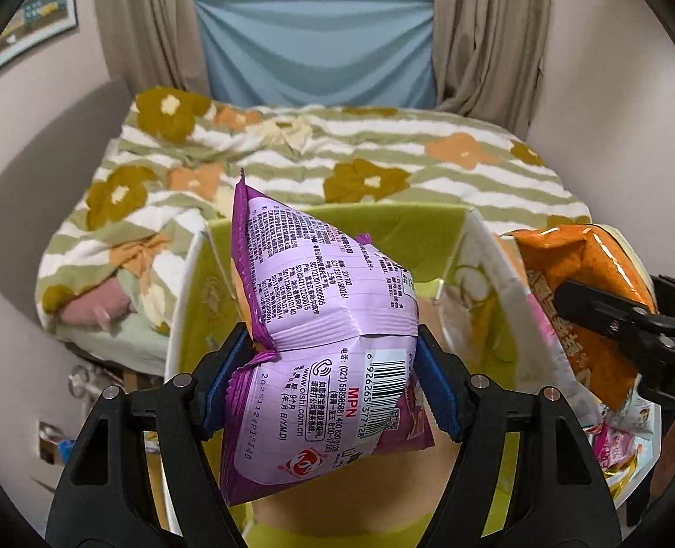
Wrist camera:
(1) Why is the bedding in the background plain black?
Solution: The bedding isn't plain black; it has green and white stripes with large flowers on it.
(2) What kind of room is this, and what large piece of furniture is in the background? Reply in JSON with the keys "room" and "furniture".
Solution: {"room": "bedroom", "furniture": "bed"}
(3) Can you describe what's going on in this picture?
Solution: A gripper with black arms is holding a purple snack package above an open green-lined box, with an orange package held off to the right and a bed with flowered, striped bedding behind.
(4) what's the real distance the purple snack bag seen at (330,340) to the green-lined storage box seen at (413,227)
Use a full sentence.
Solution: Taking depth into account, the purple snack bag seen at (330,340) and the green-lined storage box seen at (413,227) are 0.189 m apart.
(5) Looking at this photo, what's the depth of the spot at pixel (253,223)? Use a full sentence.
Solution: Looking through the camera, the spot at pixel (253,223) is about 0.097 m away.
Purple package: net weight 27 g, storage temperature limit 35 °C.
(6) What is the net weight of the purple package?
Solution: The purple package has a net weight of 27 g.
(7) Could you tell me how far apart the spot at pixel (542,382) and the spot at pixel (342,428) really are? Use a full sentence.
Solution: From the spot at pixel (542,382) to the spot at pixel (342,428) it is 0.170 m.
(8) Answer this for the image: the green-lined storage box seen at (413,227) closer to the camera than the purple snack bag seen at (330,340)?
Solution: no
